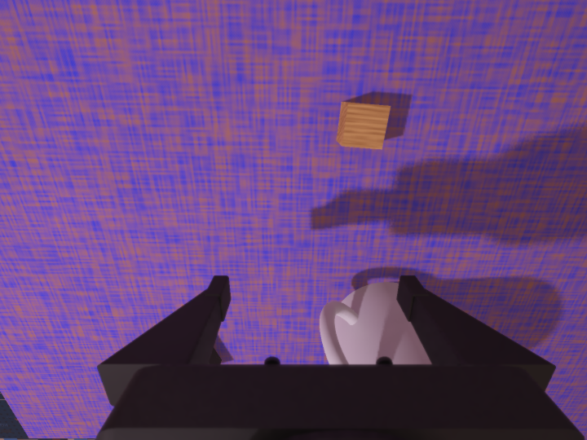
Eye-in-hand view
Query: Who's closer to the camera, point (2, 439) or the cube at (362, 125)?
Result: The cube at (362, 125) is closer.
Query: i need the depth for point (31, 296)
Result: Estimated at 23.9 centimeters.
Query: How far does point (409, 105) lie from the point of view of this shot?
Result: Maybe 17.9 centimeters.
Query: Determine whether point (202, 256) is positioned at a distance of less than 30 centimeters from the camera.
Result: yes
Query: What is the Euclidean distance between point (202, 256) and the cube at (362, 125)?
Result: My estimate is 15.3 centimeters.
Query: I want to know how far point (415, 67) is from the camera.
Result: 17.0 centimeters, roughly.
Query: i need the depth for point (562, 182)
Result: 19.9 centimeters or so.
